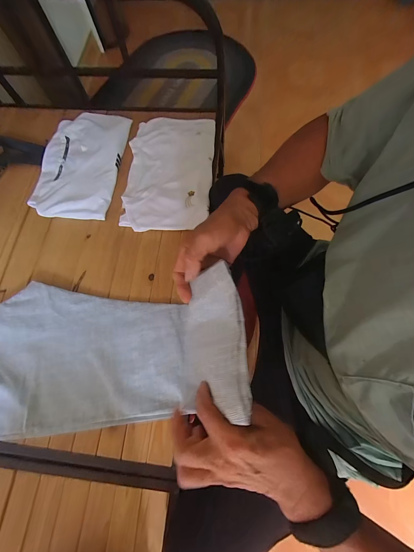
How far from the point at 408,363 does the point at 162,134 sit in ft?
2.39

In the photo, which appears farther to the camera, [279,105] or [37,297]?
[279,105]

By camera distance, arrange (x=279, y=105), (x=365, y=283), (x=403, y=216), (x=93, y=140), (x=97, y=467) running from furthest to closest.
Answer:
1. (x=279, y=105)
2. (x=93, y=140)
3. (x=97, y=467)
4. (x=365, y=283)
5. (x=403, y=216)

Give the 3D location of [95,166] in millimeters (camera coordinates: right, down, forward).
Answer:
(-308, -299, 636)

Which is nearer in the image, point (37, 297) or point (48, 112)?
point (37, 297)

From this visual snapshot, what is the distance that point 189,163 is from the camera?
2.075 ft

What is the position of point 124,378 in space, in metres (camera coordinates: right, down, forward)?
(-0.172, 0.213, 0.473)

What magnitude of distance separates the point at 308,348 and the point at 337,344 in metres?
0.06

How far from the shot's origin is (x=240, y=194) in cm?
31.8

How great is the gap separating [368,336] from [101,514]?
543 millimetres

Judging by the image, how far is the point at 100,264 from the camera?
56.8cm

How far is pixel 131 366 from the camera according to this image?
1.574 ft

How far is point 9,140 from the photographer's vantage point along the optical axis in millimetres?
679

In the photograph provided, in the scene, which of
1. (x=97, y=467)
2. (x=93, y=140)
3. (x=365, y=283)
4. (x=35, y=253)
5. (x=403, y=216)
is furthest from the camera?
(x=93, y=140)

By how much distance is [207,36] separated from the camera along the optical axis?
4.178 feet

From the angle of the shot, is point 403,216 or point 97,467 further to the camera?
point 97,467

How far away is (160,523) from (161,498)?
0.108 ft

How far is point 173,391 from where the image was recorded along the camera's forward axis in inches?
17.75

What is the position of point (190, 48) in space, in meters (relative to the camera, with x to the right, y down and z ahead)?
(-0.091, -1.248, 1.274)

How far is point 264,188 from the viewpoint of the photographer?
324 millimetres

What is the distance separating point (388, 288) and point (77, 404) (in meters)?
0.56

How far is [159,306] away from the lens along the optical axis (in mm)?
513

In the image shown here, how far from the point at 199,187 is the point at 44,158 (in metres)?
0.46
